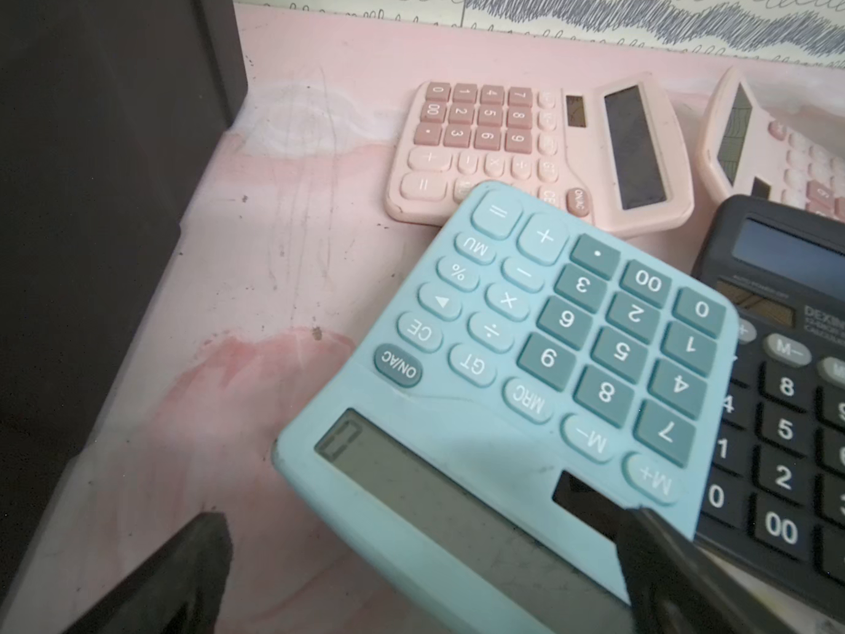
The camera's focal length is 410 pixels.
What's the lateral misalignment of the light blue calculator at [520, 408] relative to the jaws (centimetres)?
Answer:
Looks like 3 centimetres to the right.
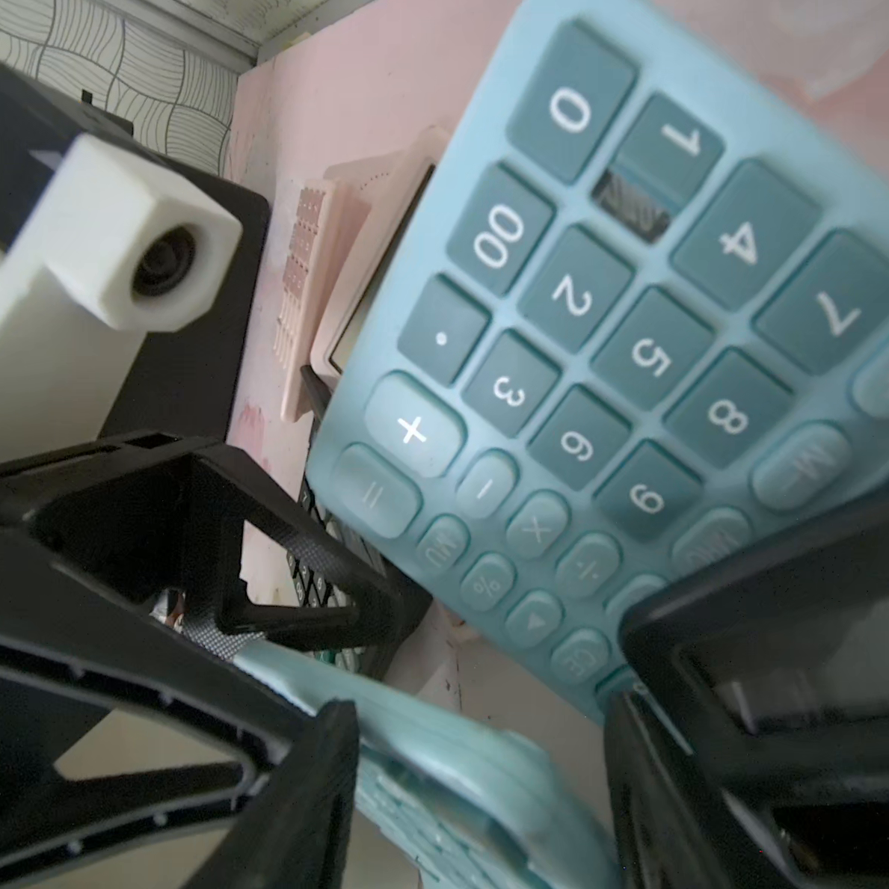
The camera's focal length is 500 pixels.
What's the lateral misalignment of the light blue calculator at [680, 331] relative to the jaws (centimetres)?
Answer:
Looks like 3 centimetres to the right.
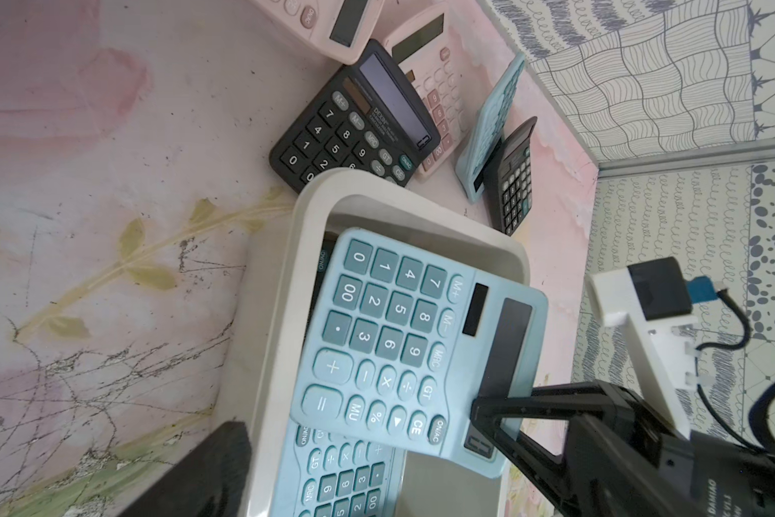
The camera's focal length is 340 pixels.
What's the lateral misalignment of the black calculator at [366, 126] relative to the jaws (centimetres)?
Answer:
Looks like 4 centimetres to the left.
